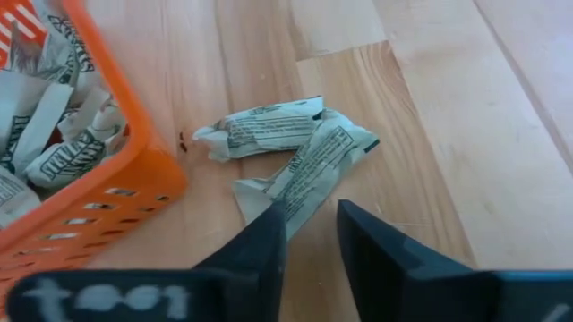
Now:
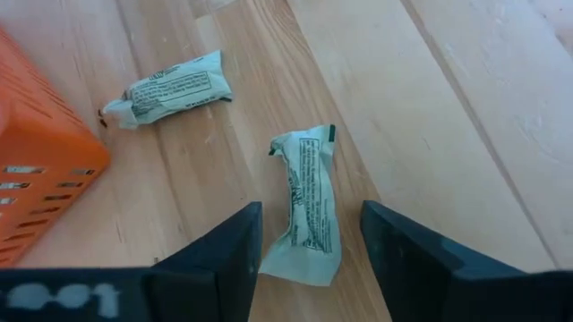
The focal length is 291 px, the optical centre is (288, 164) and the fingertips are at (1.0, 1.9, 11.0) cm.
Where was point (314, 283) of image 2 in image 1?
out of view
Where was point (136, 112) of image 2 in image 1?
[229, 144]
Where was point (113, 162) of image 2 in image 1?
[187, 191]
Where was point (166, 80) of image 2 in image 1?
[266, 117]
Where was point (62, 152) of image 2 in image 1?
[159, 176]
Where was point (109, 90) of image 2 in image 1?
[195, 117]
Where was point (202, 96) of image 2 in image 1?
[300, 140]
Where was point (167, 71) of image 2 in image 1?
[268, 108]
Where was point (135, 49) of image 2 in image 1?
[229, 81]
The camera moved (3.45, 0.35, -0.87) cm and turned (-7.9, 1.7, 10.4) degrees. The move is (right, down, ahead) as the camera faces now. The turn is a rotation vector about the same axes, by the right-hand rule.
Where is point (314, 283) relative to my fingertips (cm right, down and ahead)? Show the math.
In image 1: out of view, so can't triangulate
Estimated depth ≈ 10.1 cm
Right of the camera = (x − centre x) × depth ÷ focal length = (314 − 288) × 10.1 ÷ 291 = 0.9 cm
Down from the camera = (y − centre y) × depth ÷ focal length = (283 − 164) × 10.1 ÷ 291 = 4.1 cm
Offset = (right, down, depth) − fingertips = (0.9, 4.1, 10.1) − (1.0, 1.9, 11.0) = (-0.1, 2.2, -0.9) cm
Between the fingers? no
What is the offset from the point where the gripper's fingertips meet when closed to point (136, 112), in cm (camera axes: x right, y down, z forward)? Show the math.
In image 1: (229, 144)
Lens distortion: small
Without the rotation = (229, 144) rotated by (7.9, -1.7, -10.4) degrees = (213, 115)
Parallax in x = 213 − 136 = 77 px
Pixels from centre = 213 − 288 = -75 px
Depth = (focal length × move right − pixels from centre × move ahead) ÷ parallax = (291 × 3.45 − (-75) × (-0.87)) ÷ 77 = (1003.95 − 65.25) ÷ 77 = 938.7 ÷ 77 = 12.2 cm
Right of the camera = (x − centre x) × depth ÷ focal length = (136 − 288) × 12.2 ÷ 291 = -6.4 cm
Down from the camera = (y − centre y) × depth ÷ focal length = (112 − 164) × 12.2 ÷ 291 = -2.2 cm
Offset = (right, down, depth) − fingertips = (-6.4, -2.2, 12.2) − (1.0, 1.9, 11.0) = (-7.4, -4.1, 1.2) cm
Between the fingers? no
